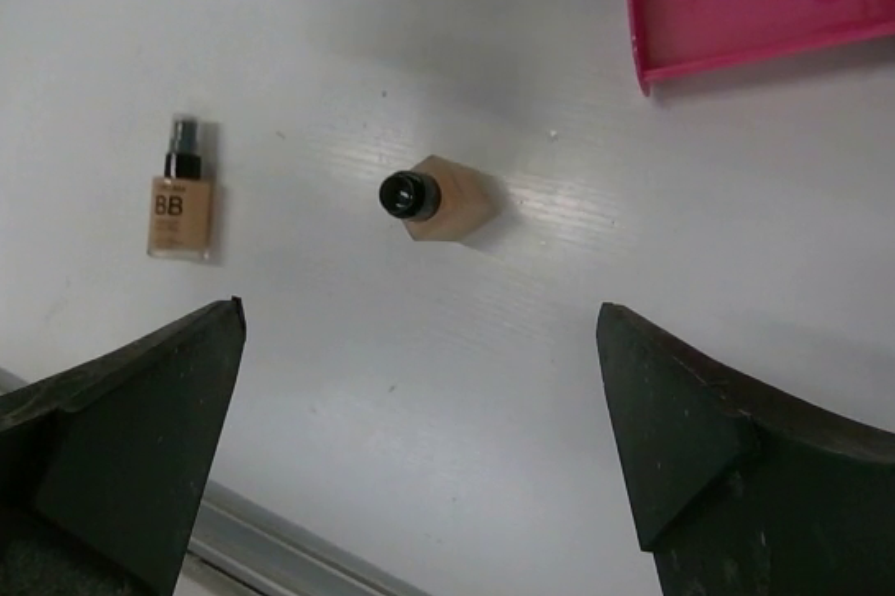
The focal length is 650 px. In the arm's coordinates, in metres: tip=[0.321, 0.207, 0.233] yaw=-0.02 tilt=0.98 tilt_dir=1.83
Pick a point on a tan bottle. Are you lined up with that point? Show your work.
Tan bottle: pixel (181, 207)
Where the gripper would land, going straight down: (584, 292)
Error right in the picture ≈ -0.249 m
Error up in the picture ≈ 0.051 m
Picture right, in the arm's axes = (cos(yaw), sin(yaw)) = (cos(-0.02), sin(-0.02)) = (1.000, -0.020)
Picture up, in the arm's axes = (-sin(yaw), cos(yaw)) = (0.020, 1.000)
Move = error right * picture right + error up * picture up = -0.249 * (1.000, -0.020) + 0.051 * (0.020, 1.000) = (-0.248, 0.056) m
Target = tip + move = (0.321, 0.207) + (-0.248, 0.056) = (0.073, 0.263) m
Distance to move = sqrt((-0.248)^2 + 0.056^2) = 0.254 m
Lined up (within 0.02 m)? 0.254 >= 0.02, so no
